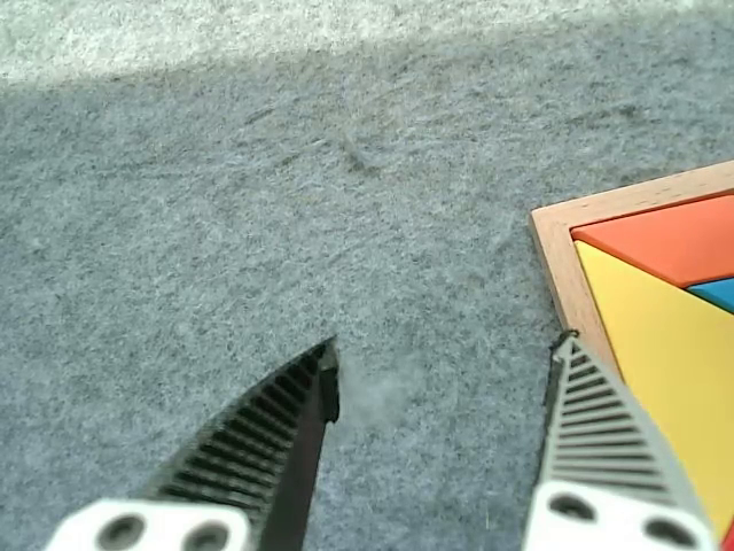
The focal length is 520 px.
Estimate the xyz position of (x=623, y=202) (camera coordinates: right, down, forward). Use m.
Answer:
(0.082, -0.023, 0.166)

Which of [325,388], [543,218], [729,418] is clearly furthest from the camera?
[543,218]

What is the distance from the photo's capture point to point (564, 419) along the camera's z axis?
0.300 ft

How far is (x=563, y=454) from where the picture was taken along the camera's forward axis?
0.084m

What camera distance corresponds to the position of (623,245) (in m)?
0.161

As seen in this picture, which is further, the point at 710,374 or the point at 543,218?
the point at 543,218

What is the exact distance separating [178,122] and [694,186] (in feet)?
0.652

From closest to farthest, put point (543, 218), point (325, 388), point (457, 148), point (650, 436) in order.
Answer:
point (650, 436), point (325, 388), point (543, 218), point (457, 148)

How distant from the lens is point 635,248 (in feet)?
0.525

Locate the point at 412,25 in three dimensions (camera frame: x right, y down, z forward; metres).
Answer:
(0.019, -0.104, 0.217)

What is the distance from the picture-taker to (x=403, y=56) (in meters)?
0.213

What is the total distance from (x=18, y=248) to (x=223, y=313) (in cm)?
10.1

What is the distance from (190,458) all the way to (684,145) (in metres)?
0.181

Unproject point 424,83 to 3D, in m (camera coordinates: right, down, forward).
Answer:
(0.023, -0.076, 0.207)

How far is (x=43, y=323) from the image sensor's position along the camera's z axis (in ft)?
0.672

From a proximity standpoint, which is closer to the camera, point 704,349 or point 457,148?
point 704,349

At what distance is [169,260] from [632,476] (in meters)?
0.175

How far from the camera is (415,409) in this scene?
16.6 cm

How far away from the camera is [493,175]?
0.616 feet

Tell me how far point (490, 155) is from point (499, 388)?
0.084 metres

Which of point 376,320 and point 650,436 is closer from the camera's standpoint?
point 650,436

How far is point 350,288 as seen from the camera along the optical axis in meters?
0.184

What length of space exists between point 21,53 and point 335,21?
0.165 meters
